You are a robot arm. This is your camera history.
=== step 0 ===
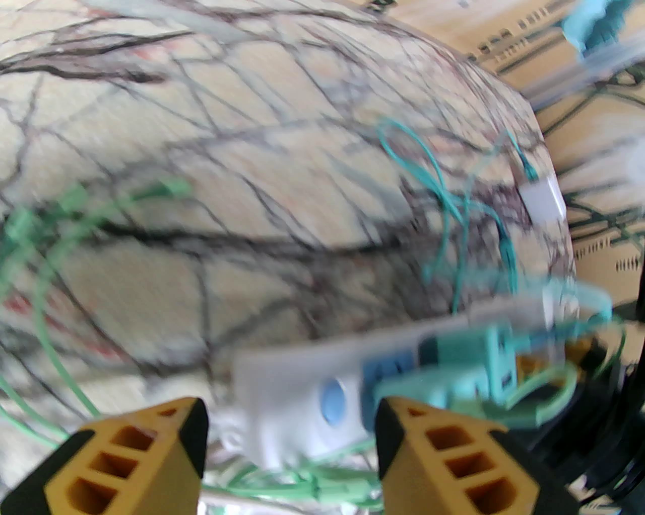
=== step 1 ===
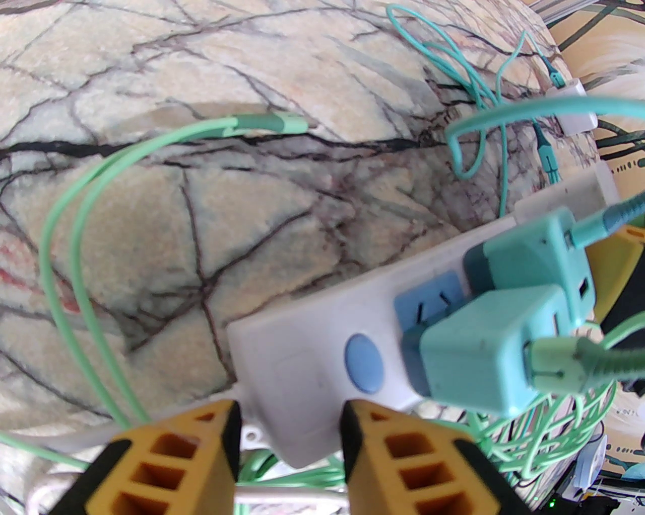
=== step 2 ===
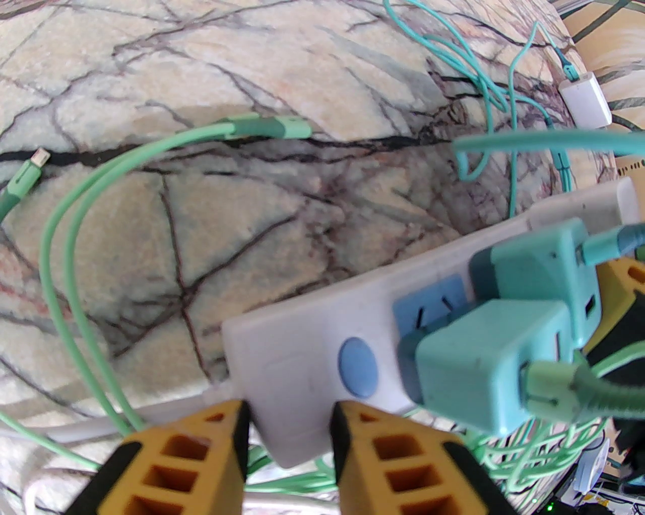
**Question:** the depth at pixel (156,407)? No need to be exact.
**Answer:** 11cm

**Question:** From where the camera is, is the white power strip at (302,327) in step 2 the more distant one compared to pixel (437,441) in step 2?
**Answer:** yes

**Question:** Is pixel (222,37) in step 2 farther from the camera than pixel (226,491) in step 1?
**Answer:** yes

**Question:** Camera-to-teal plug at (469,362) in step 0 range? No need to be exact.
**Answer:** 13cm

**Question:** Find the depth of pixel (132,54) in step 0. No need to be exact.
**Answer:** 16cm

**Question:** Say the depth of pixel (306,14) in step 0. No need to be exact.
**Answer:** 23cm

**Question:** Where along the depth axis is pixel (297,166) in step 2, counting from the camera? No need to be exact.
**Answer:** 13cm

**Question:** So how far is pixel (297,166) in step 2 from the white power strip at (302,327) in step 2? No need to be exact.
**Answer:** 6cm

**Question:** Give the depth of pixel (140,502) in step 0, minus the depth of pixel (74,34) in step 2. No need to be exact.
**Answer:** -5cm

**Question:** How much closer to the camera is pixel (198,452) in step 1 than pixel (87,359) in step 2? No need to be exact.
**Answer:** 4cm

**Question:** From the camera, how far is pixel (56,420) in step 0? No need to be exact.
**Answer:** 11cm

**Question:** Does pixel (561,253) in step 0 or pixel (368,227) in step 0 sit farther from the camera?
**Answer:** pixel (561,253) in step 0

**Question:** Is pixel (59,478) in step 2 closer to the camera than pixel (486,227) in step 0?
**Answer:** yes

